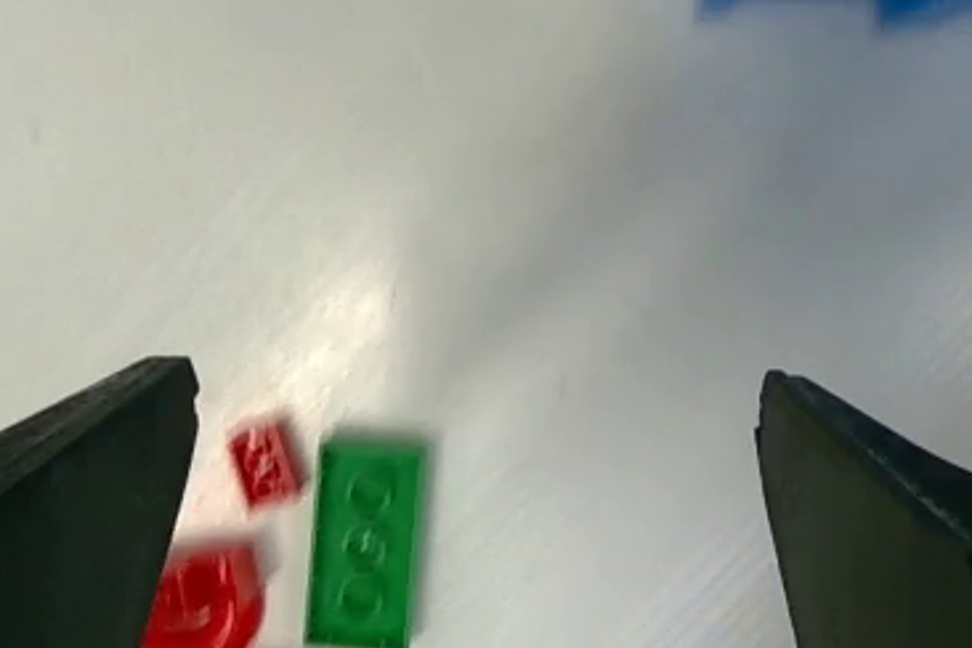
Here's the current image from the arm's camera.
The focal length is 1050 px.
distance from fingertips to the red lego at (208, 609) (cm) = 19.5
the green lego at (367, 524) left-right offset from the jaws (cm) = left 3.8
remaining TCP advance to the green lego at (367, 524) (cm) = 5.8
